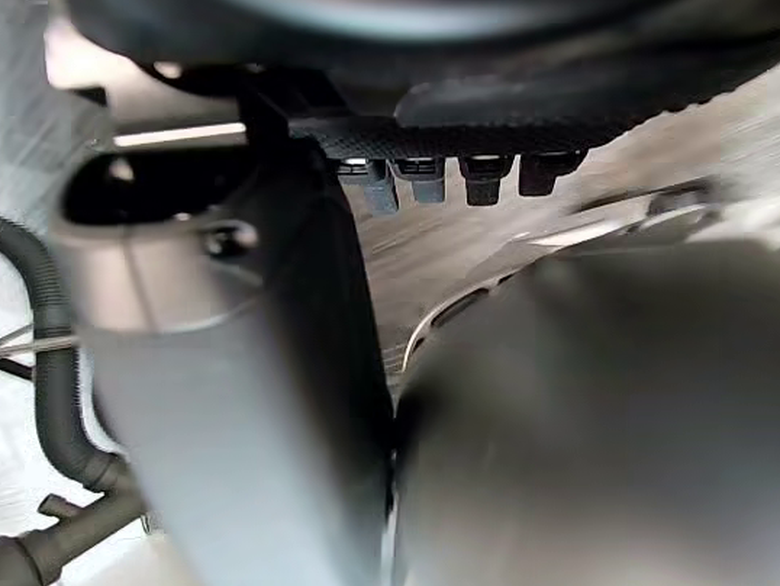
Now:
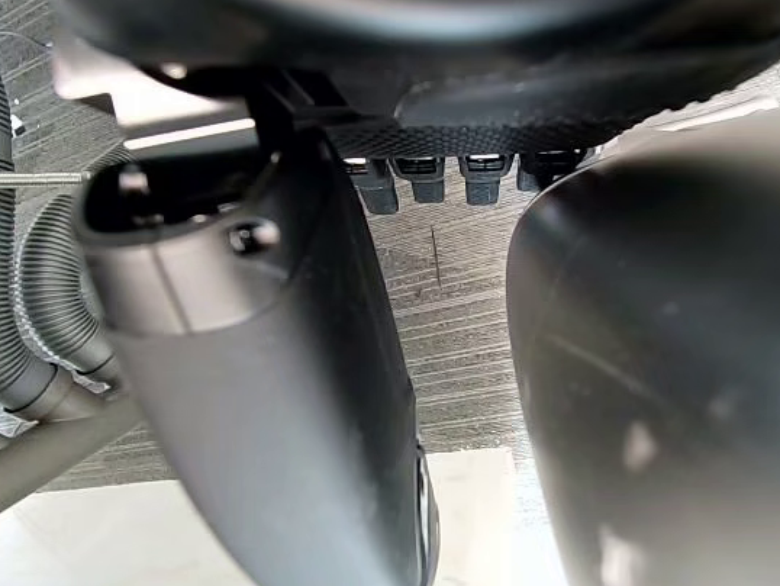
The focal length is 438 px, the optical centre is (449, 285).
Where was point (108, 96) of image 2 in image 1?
on the gripper
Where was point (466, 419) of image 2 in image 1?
hidden
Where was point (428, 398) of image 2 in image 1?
hidden
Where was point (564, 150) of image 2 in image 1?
on the gripper
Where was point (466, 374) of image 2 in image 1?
hidden
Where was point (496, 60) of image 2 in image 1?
on the gripper
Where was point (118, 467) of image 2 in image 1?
hidden
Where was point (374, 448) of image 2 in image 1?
on the gripper
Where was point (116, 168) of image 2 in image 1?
on the gripper
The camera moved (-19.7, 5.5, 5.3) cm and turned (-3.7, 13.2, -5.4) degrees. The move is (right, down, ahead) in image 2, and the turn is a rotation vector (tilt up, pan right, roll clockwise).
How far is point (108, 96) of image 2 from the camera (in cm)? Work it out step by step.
In image 1: it moves with the camera, so can't triangulate
Estimated depth: about 4.8 cm
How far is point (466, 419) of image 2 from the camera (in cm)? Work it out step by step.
In image 1: hidden, so can't triangulate
Estimated depth: about 71.6 cm
